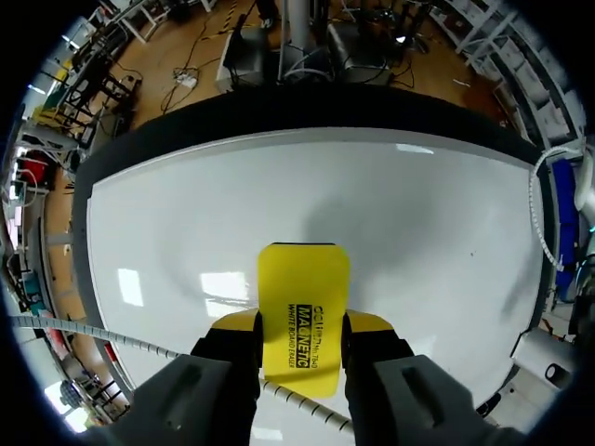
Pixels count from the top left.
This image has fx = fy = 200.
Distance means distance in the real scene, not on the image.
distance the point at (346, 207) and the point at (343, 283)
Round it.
Close to 9 centimeters.

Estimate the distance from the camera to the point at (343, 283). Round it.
9 centimeters, roughly.

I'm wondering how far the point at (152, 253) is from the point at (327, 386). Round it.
~22 centimeters

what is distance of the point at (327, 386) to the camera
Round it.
9 centimeters or so.

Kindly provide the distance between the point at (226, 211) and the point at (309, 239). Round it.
About 8 centimeters apart.

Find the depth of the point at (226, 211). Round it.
Around 17 centimeters.

